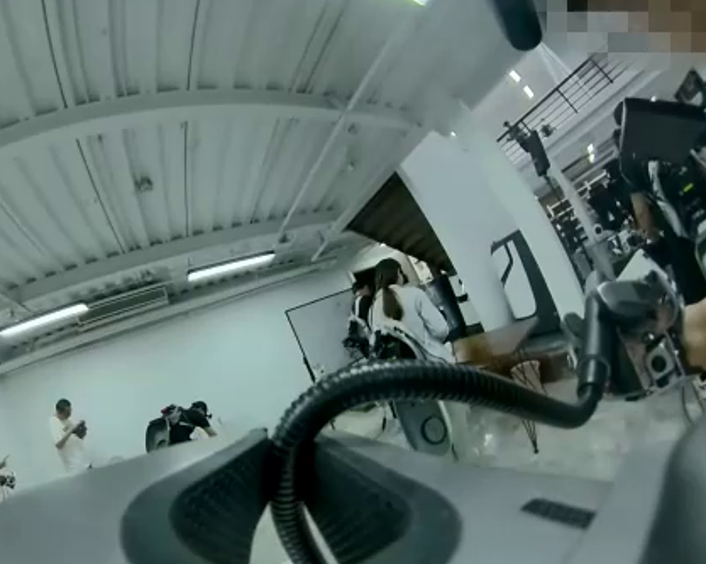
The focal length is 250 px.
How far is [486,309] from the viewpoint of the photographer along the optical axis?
2.615 m

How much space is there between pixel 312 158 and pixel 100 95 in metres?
1.758

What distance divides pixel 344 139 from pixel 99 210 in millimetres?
2154

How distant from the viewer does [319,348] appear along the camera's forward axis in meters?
2.670

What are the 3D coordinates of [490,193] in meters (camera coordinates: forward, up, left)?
(2.371, 0.831, -1.320)

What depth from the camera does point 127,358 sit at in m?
2.398

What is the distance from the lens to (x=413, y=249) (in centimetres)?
441.1

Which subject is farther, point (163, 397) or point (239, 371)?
point (239, 371)

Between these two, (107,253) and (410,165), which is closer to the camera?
(107,253)

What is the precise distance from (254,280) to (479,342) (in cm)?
319.3

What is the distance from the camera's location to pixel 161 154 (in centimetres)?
129.1

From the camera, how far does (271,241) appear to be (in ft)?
10.950

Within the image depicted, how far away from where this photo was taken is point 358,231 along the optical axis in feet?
13.435

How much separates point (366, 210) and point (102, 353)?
426.2 centimetres

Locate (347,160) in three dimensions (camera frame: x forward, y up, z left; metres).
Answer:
(2.567, 1.261, 0.013)

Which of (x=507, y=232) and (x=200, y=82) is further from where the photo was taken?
(x=507, y=232)

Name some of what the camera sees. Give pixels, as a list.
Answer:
- hose [425, 383]

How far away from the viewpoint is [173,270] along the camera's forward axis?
2593 millimetres
